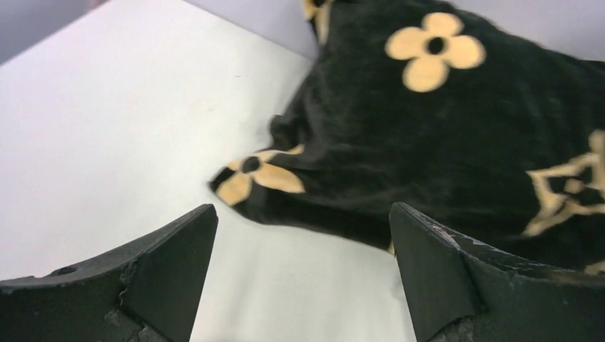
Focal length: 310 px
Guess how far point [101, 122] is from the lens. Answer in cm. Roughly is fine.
39 cm
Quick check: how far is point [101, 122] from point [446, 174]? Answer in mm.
432 mm
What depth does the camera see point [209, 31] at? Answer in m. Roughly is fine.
0.57 m
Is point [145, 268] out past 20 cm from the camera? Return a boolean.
false
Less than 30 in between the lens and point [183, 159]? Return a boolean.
true
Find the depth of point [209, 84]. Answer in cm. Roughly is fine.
49 cm
